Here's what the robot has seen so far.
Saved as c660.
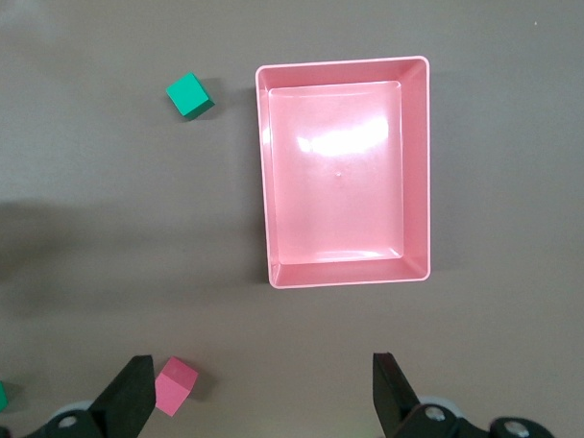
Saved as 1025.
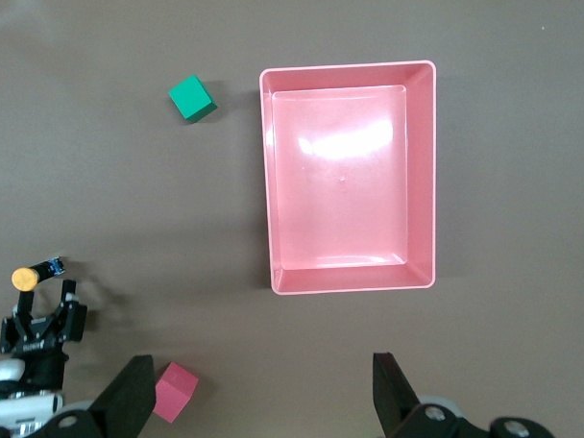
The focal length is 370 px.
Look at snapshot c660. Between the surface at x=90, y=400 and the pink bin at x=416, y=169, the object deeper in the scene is the surface at x=90, y=400.
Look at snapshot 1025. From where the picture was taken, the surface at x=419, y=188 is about 58 centimetres away.
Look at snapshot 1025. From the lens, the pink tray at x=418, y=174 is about 58 centimetres away.
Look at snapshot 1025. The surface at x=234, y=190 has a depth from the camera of 63 centimetres.
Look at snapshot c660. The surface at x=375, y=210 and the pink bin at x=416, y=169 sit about 10 centimetres from each other.
